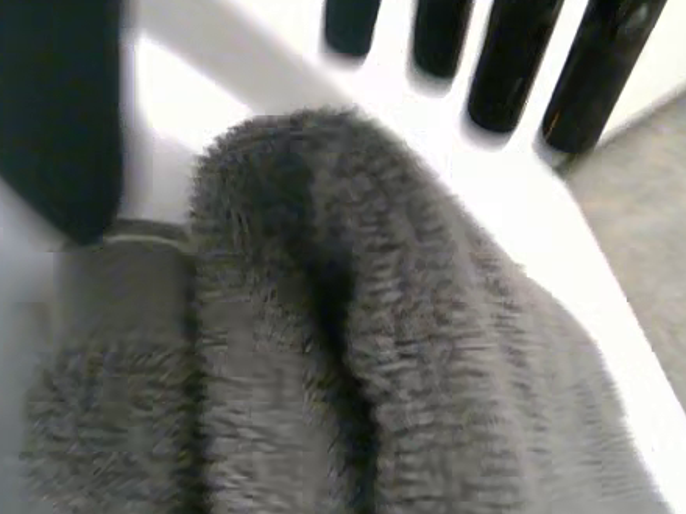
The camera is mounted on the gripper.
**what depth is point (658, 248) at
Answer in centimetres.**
65.8 cm from the camera.

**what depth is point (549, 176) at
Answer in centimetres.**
63.6 cm from the camera.

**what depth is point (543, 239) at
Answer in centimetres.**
53.4 cm from the camera.

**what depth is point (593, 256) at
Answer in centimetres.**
62.2 cm from the camera.

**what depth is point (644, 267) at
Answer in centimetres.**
66.4 cm from the camera.

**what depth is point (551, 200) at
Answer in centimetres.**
60.1 cm from the camera.

